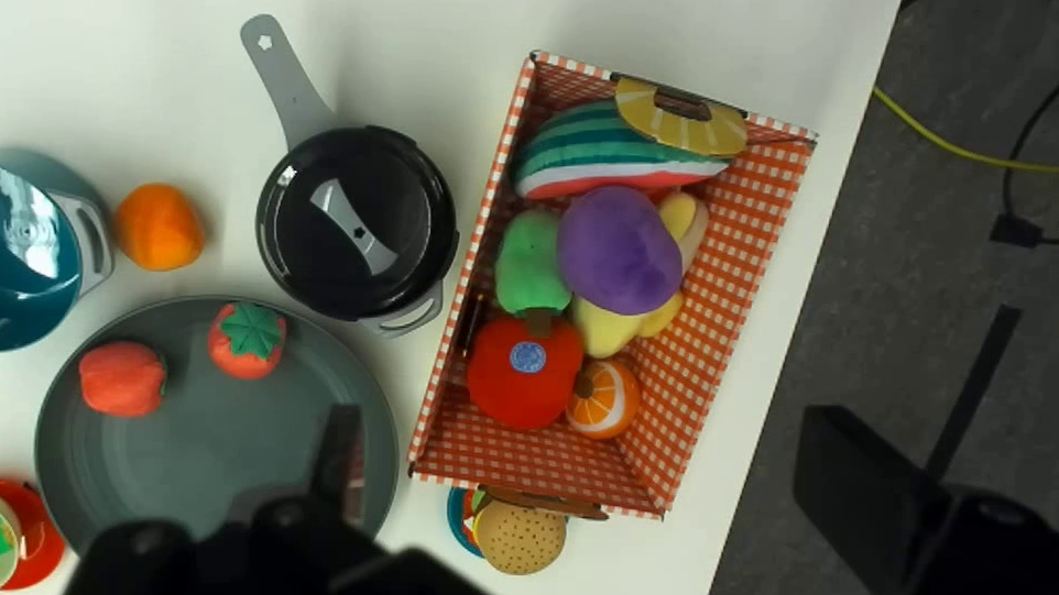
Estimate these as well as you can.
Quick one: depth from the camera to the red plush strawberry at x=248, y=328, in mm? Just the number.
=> 524
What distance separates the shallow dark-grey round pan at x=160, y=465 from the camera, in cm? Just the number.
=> 59.7
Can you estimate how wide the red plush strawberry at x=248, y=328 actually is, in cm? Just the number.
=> 4.8
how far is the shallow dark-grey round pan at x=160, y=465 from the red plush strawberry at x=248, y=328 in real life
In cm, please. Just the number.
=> 14.9
